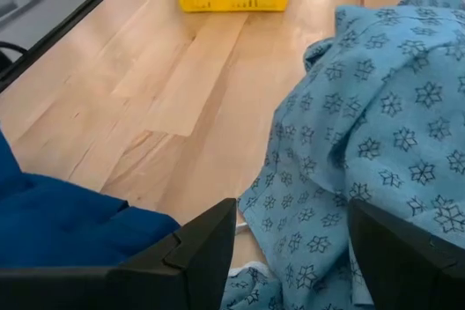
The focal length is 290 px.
Q: Starting at the middle of the photo, does the path to the light-blue patterned garment at column 412, row 129 head towards or away from the left border?
A: away from
Q: Swinging the camera to the right, is the light-blue patterned garment at column 412, row 129 lost from view earlier or later than the middle of the current shot?
A: later
